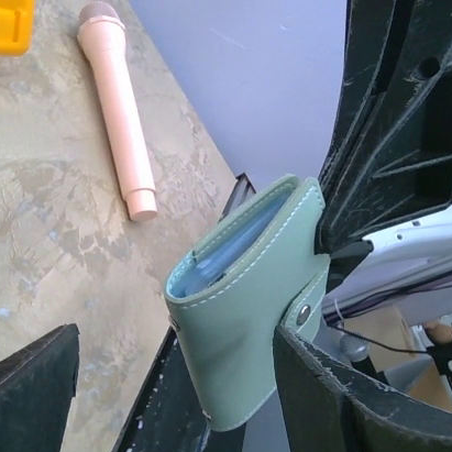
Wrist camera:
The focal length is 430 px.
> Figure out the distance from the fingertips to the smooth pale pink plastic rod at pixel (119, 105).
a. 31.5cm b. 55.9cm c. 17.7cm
a. 31.5cm
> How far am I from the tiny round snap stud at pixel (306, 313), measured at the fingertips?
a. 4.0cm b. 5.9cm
b. 5.9cm
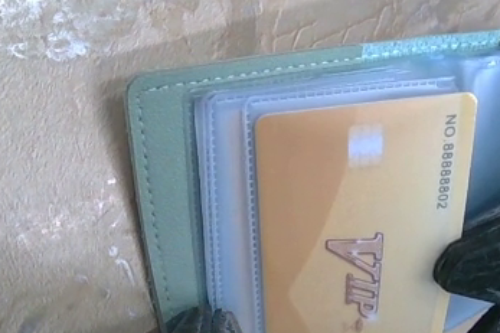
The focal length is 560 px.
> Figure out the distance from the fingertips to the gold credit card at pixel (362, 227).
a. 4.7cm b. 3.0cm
a. 4.7cm
